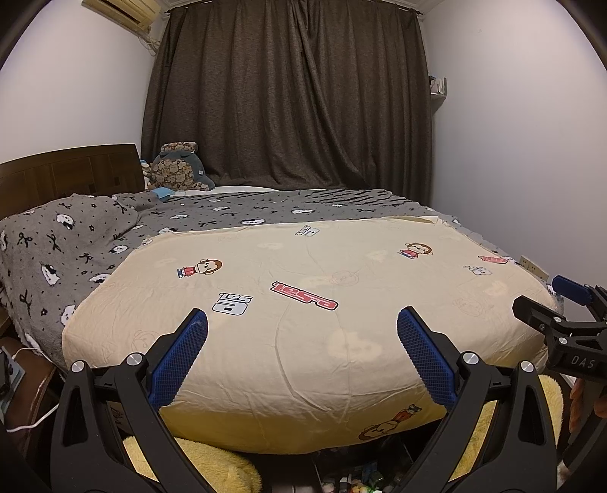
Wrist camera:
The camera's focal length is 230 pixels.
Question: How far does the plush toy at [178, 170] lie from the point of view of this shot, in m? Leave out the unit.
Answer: 1.575

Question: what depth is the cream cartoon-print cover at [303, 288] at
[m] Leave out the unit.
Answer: 0.464

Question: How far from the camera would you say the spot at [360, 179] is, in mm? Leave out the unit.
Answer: 1727

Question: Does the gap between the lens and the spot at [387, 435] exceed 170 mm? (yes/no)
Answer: yes

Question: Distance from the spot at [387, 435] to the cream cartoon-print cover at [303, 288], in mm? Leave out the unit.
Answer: 363

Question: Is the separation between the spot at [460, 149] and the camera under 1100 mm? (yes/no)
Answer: no

